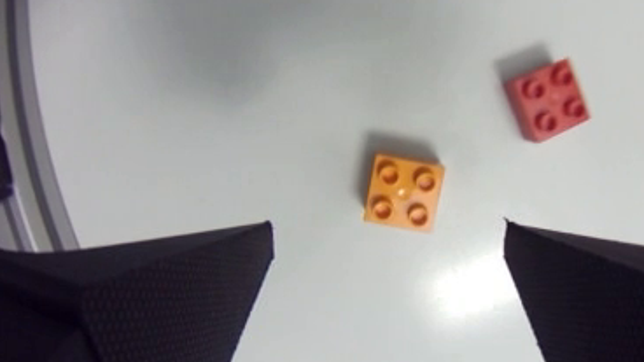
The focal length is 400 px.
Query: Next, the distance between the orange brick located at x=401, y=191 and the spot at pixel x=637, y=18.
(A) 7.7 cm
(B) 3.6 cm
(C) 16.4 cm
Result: C
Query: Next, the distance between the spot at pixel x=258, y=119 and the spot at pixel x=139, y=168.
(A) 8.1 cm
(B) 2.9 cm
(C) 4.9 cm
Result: A
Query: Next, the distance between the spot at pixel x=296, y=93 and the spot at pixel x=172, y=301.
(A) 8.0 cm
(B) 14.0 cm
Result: B
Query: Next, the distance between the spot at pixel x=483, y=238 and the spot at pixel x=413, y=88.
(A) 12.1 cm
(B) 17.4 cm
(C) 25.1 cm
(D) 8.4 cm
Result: D
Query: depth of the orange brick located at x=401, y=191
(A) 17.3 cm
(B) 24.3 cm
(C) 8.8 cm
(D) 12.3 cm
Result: A
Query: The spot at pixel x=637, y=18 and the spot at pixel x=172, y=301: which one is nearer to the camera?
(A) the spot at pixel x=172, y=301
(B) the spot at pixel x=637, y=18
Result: A
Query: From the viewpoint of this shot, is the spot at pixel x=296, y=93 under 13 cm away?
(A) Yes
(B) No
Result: B
